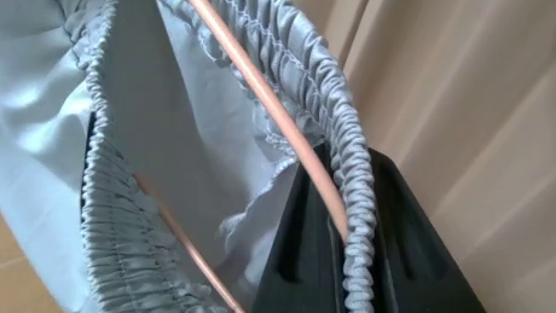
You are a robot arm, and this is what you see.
the depth at the spot at (469, 135) in centimetres? Just the number.
=> 57.1
Is the spot at (502, 164) or the spot at (456, 218) the nearer one?
=> spot at (502, 164)
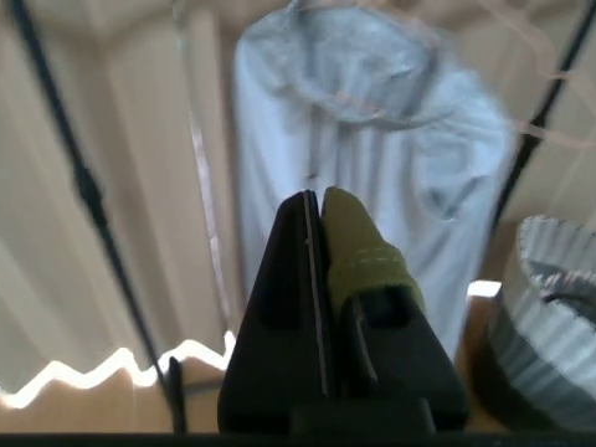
the depth at the spot at (21, 349) in centimetres? Just the number.
=> 106.6
Is the spot at (85, 164) or the spot at (44, 292) the nearer one?
=> spot at (85, 164)
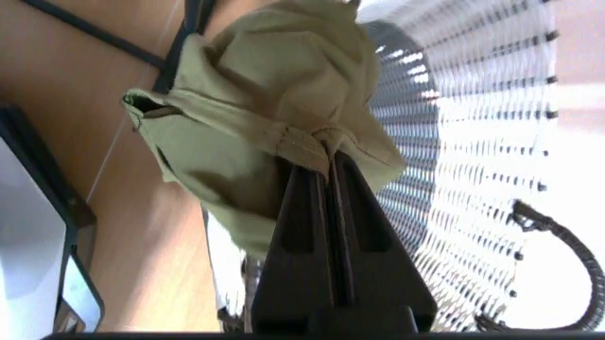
the depth at the spot at (17, 46) in centimetres? Just the number.
=> 46.6
Is the spot at (462, 93) or the spot at (140, 229) the nearer one?
=> spot at (462, 93)
